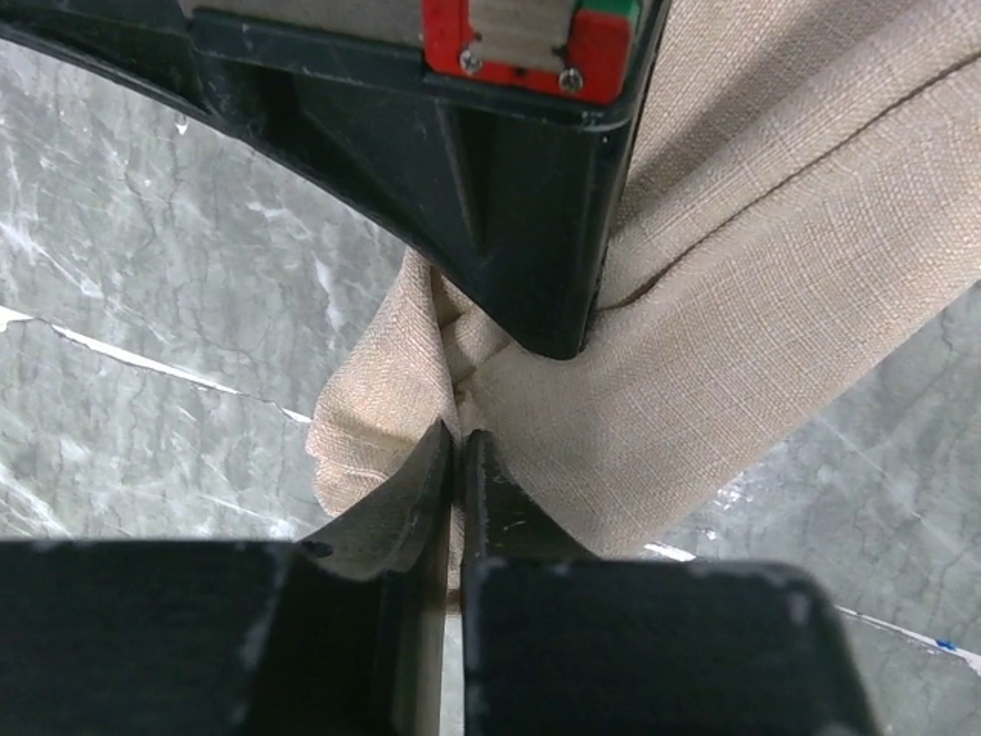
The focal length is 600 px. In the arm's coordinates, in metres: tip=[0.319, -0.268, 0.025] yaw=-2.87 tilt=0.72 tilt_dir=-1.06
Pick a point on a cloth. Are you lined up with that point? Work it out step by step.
Cloth: at (799, 226)
Going straight down, the gripper lands at: (477, 428)
Gap right in the picture ~ 0.071 m
Gap up in the picture ~ 0.053 m
Picture right, in the arm's axes = (cos(yaw), sin(yaw)) = (cos(-2.87), sin(-2.87)) = (-0.963, -0.268)
Picture up, in the arm's axes = (-sin(yaw), cos(yaw)) = (0.268, -0.963)
Move = gap right * picture right + gap up * picture up = 0.071 * (-0.963, -0.268) + 0.053 * (0.268, -0.963) = (-0.054, -0.070) m
Target = tip + move = (0.319, -0.268) + (-0.054, -0.070) = (0.265, -0.338) m
Distance to move = sqrt((-0.054)**2 + (-0.070)**2) = 0.088 m
Lined up (within 0.02 m)? 0.088 >= 0.02, so no
